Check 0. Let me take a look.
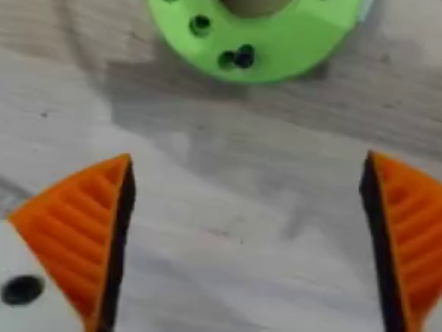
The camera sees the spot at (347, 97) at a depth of 26 centimetres.
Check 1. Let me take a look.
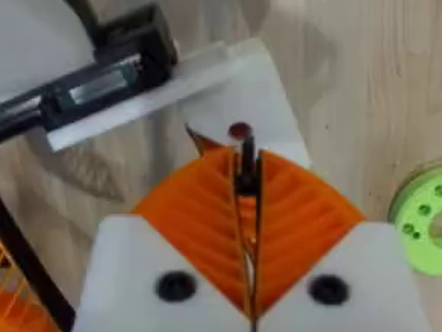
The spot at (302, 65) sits 39 centimetres from the camera.
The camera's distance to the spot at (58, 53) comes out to 17 centimetres.
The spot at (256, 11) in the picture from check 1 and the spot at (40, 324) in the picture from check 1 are 24 centimetres apart.
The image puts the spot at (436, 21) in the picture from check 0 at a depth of 24 centimetres.
